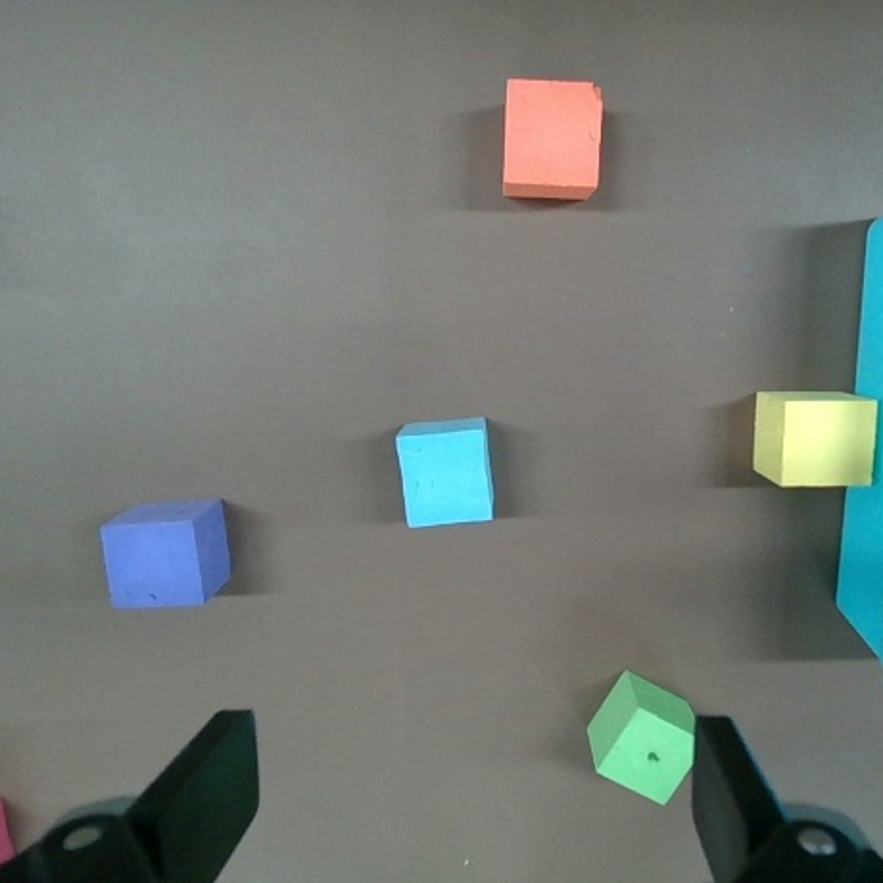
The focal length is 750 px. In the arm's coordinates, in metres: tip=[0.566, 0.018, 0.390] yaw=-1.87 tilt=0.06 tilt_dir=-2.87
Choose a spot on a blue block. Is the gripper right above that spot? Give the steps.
Blue block: pixel (166, 549)
Spot straight below the gripper: (493, 455)
Error right in the image ≈ -0.221 m
Error up in the image ≈ -0.051 m
Image right, in the arm's axes = (cos(yaw), sin(yaw)) = (cos(-1.87), sin(-1.87)) = (-0.295, -0.956)
Image up, in the arm's axes = (-sin(yaw), cos(yaw)) = (0.956, -0.295)
Move = error right × image right + error up × image up = -0.221 × (-0.295, -0.956) + (-0.051) × (0.956, -0.295) = (0.016, 0.226) m
New position = tip + move = (0.566, 0.018) + (0.016, 0.226) = (0.582, 0.244) m
Length of the move = √(0.016² + 0.226²) = 0.227 m
Lined up (within 0.02 m)? 0.227 ≥ 0.02, so no
